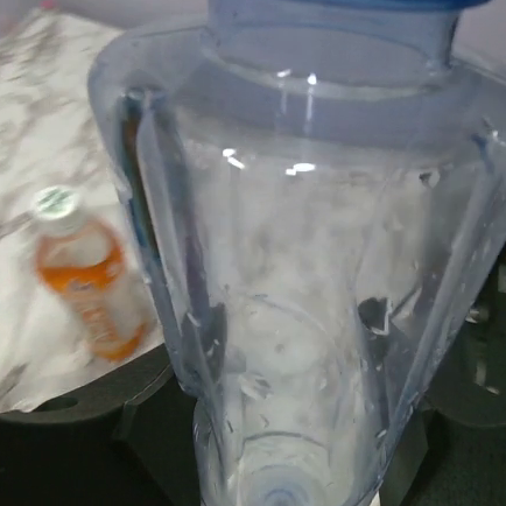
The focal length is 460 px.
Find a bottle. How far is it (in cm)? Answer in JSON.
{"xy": [79, 258], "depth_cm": 32.9}
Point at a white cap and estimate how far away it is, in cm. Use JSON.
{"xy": [58, 213], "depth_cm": 29.7}
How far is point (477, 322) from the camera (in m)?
0.56
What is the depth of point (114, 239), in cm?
35.9
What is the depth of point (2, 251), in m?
0.52
